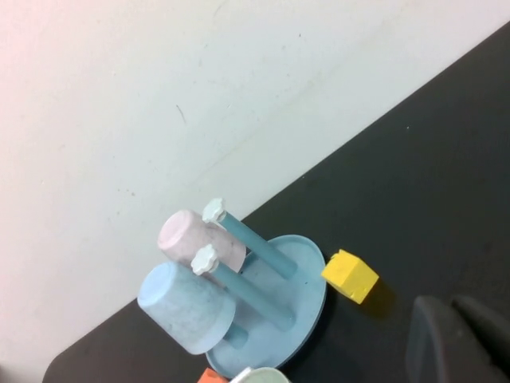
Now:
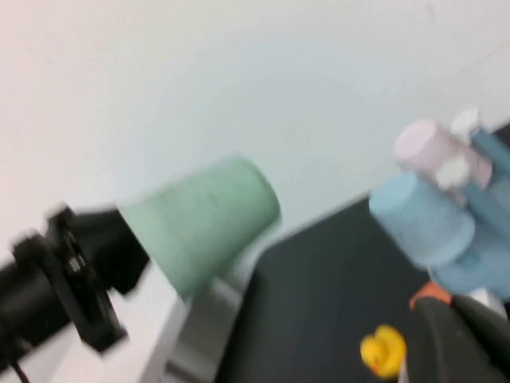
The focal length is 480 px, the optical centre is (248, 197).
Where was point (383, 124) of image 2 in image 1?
[157, 215]
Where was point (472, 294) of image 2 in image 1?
[242, 371]
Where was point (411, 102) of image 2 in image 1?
[179, 194]
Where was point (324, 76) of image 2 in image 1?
[91, 173]
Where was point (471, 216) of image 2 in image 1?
[230, 298]
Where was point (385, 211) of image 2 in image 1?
[151, 304]
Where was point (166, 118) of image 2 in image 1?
out of view
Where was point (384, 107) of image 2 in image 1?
[155, 200]
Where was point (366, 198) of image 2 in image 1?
hidden
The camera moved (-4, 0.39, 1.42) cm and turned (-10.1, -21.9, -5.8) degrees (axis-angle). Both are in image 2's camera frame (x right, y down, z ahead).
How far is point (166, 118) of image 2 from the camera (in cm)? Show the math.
In image 1: out of view, so can't triangulate
Depth ≈ 65.7 cm
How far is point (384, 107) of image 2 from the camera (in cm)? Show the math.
In image 1: (155, 200)
Lens distortion: small
Without the rotation = (155, 200) rotated by (10.1, 21.9, 5.8) degrees = (346, 114)
Parallax in x = 346 - 384 = -38 px
Pixels from centre = 346 - 248 = 98 px
Depth = (focal length × move right - pixels from centre × move ahead) / parallax = (480 × (-4) - 98 × 1.42) / (-38) = (-1920 - 139.16) / (-38) = -2059.16 / (-38) = 54.2 cm
